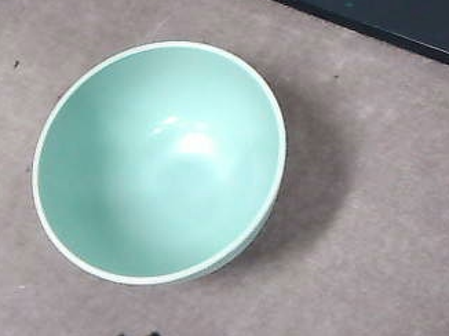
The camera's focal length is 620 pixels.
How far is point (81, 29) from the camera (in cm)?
39.2
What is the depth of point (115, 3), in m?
0.390
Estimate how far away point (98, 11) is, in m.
0.393
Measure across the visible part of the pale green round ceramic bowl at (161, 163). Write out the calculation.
Physical size ≈ 11.4 cm
Edges: (33, 163), (284, 163)
Size in the image = 284 - 33 = 251 px
